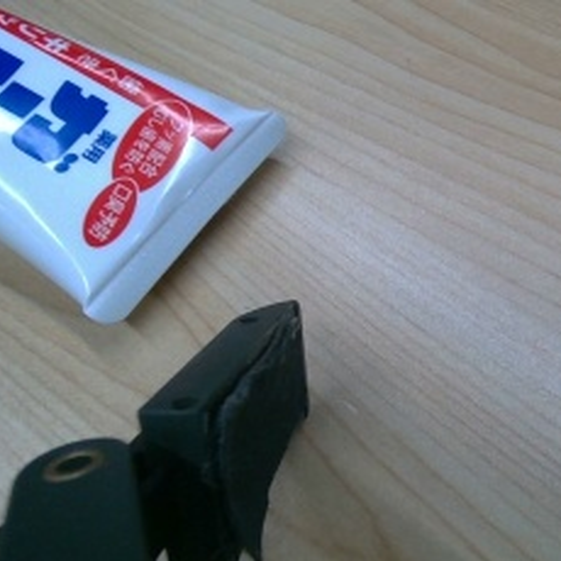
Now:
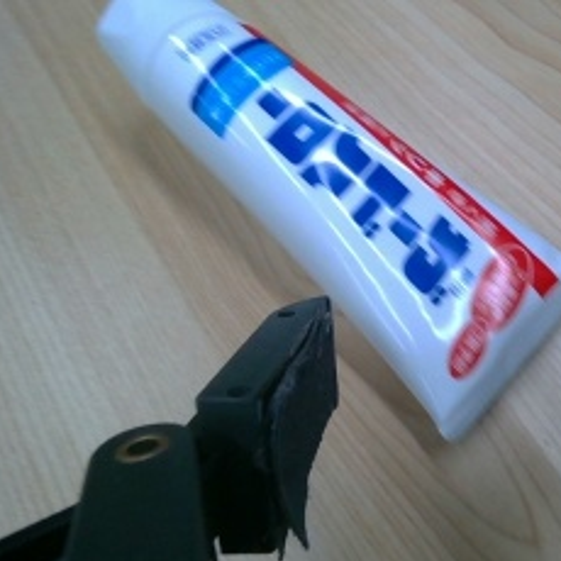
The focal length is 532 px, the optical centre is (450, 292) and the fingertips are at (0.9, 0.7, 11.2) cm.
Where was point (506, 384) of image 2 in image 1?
[186, 249]
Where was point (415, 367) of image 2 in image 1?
[39, 241]
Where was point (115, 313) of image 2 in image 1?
out of view
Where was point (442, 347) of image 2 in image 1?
[74, 215]
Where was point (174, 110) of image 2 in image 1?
out of view
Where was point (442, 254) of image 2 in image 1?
[71, 121]
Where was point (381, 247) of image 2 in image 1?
out of view
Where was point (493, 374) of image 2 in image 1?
[156, 237]
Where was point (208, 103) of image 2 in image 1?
out of view
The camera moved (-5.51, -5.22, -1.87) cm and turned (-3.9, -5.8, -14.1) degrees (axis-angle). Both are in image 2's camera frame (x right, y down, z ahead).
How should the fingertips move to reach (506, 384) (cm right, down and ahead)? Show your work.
Match in image 1: (186, 249)
Lens distortion: small
Without the rotation = (186, 249) rotated by (3.9, 5.8, 14.1) degrees = (269, 160)
Shift in x = 269 − 506 = -237 px
Pixels from centre = 269 − 450 = -181 px
Depth = (focal length × move right − pixels from centre × move ahead) ÷ shift = (532 × (-5.51) − (-181) × (-1.87)) ÷ (-237) = (-2931.32 − 338.47) ÷ (-237) = -3269.79 ÷ (-237) = 13.8 cm
Right of the camera = (x − centre x) × depth ÷ focal length = (506 − 450) × 13.8 ÷ 532 = 1.5 cm
Down from the camera = (y − centre y) × depth ÷ focal length = (384 − 292) × 13.8 ÷ 532 = 2.4 cm
Offset = (right, down, depth) − fingertips = (1.5, 2.4, 13.8) − (0.9, 0.7, 11.2) = (0.6, 1.7, 2.6) cm
Between the fingers? no
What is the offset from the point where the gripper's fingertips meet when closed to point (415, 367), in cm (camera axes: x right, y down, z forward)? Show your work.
Match in image 1: (39, 241)
Lens distortion: small
Without the rotation = (39, 241) rotated by (3.9, 5.8, 14.1) degrees = (141, 122)
Shift in x = 141 − 415 = -274 px
Pixels from centre = 141 − 450 = -309 px
Depth = (focal length × move right − pixels from centre × move ahead) ÷ shift = (532 × (-5.51) − (-309) × (-1.87)) ÷ (-274) = (-2931.32 − 577.83) ÷ (-274) = -3509.15 ÷ (-274) = 12.8 cm
Right of the camera = (x − centre x) × depth ÷ focal length = (415 − 450) × 12.8 ÷ 532 = -0.8 cm
Down from the camera = (y − centre y) × depth ÷ focal length = (367 − 292) × 12.8 ÷ 532 = 1.8 cm
Offset = (right, down, depth) − fingertips = (-0.8, 1.8, 12.8) − (0.9, 0.7, 11.2) = (-1.7, 1.1, 1.6) cm
Between the fingers? maybe
